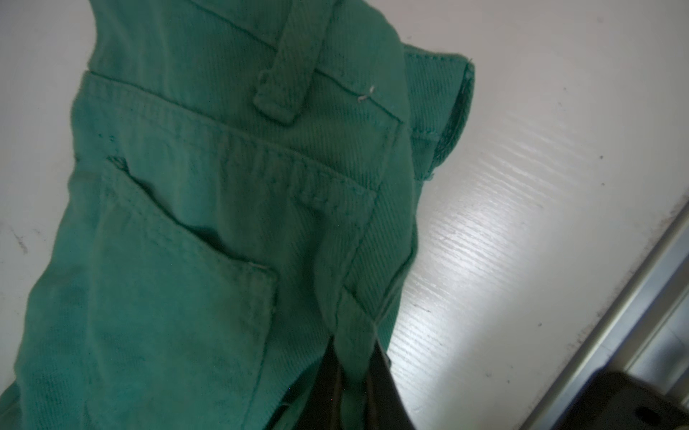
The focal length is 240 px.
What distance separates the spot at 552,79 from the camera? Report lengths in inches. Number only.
4.5
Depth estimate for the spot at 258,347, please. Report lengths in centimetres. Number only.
9.8
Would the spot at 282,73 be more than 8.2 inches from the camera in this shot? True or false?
False.
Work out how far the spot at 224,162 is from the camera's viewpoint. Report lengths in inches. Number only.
3.7
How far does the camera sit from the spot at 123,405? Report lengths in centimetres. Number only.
12.6
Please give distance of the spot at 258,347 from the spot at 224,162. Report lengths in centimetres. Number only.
7.1
